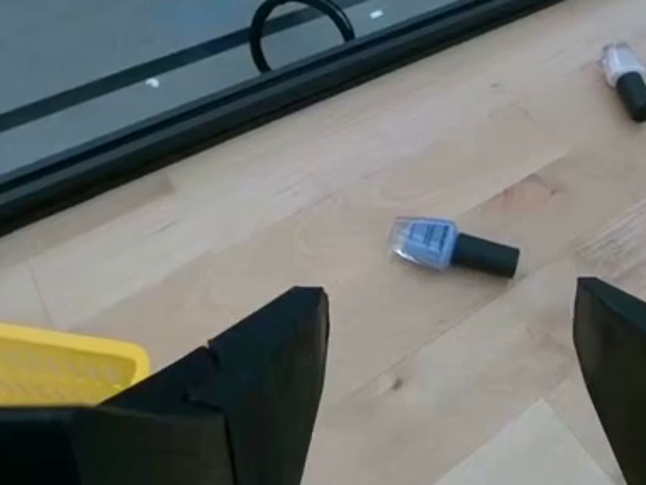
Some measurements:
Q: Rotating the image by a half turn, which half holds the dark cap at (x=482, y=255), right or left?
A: left
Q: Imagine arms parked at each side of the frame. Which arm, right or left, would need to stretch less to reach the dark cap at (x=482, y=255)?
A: right
